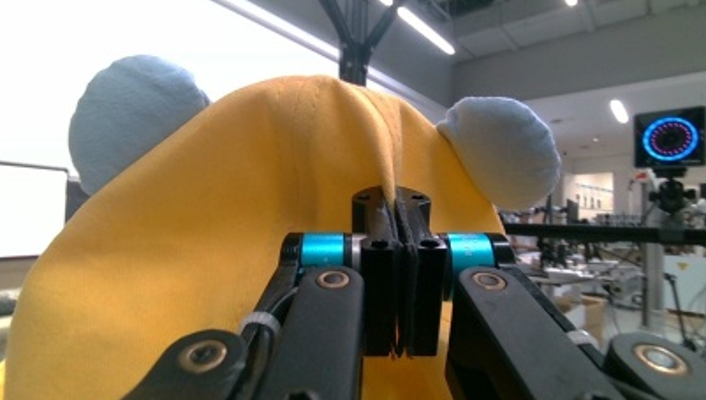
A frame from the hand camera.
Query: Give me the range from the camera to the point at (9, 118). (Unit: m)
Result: 2.07 meters
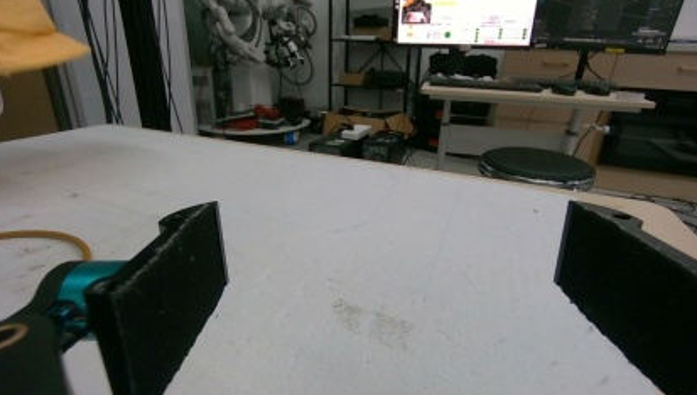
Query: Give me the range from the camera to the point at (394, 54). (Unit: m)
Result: 3.15 meters
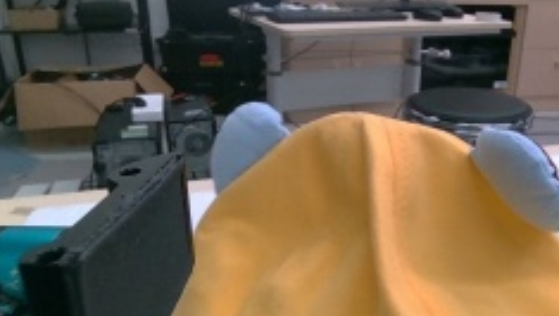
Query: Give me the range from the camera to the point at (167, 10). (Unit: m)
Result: 2.85 meters
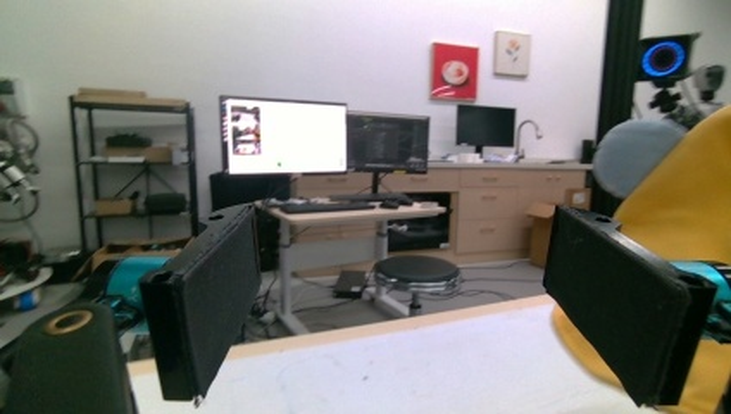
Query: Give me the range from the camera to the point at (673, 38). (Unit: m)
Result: 1.08 meters
